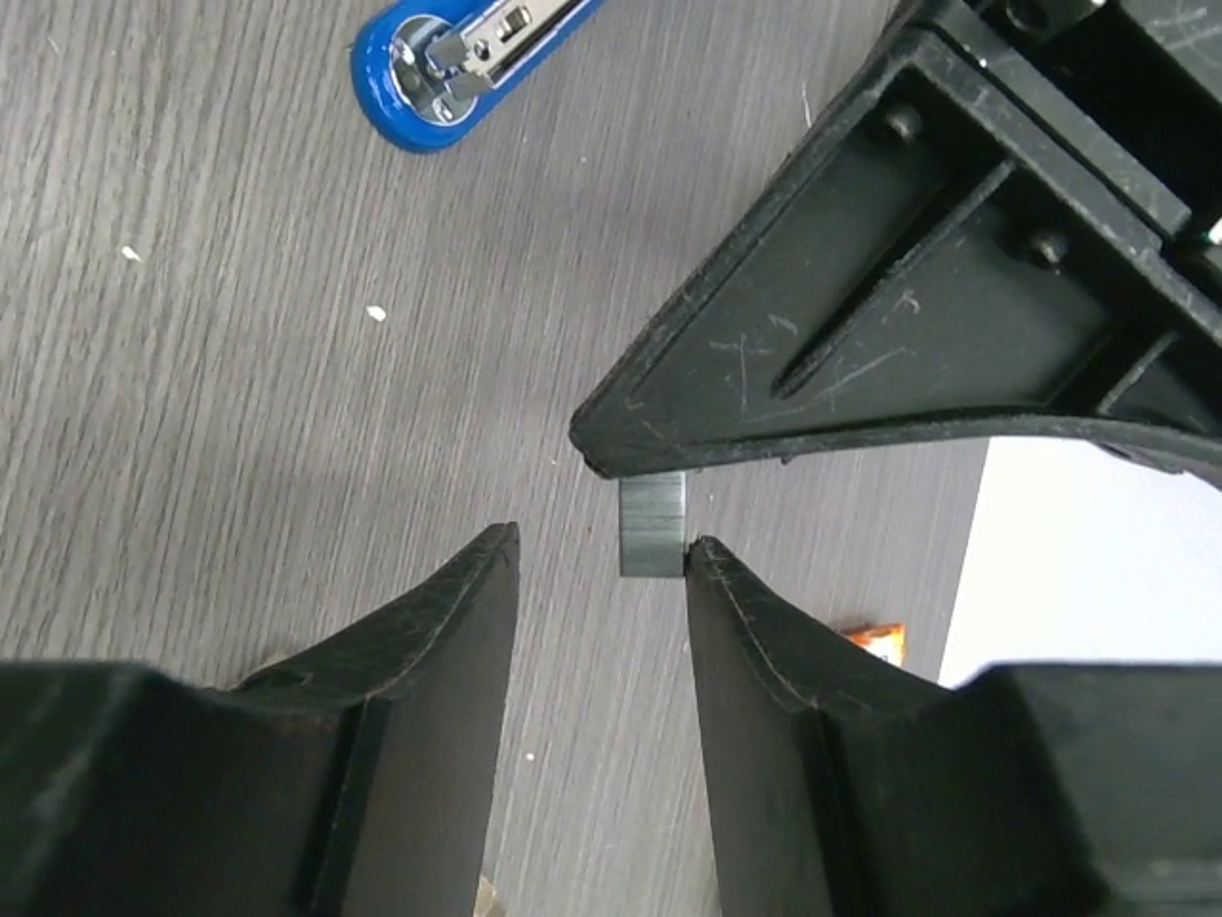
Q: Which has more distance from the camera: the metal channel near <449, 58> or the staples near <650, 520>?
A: metal channel
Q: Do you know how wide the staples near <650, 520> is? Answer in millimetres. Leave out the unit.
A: 12
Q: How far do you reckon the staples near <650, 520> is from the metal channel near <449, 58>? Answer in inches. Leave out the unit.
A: 5.3
